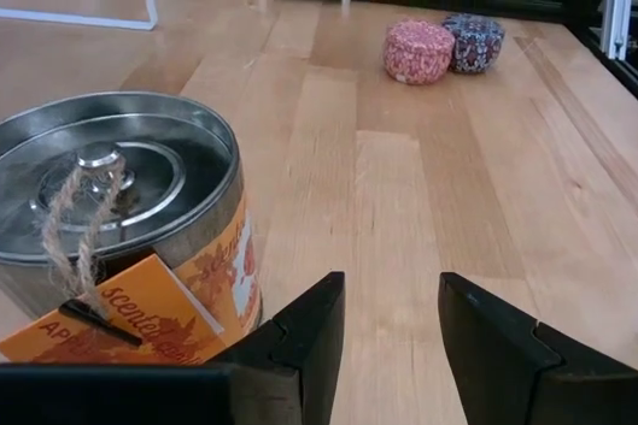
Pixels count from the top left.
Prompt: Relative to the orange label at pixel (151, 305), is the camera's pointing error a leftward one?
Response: no

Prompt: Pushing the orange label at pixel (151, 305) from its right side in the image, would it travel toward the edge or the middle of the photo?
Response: the edge

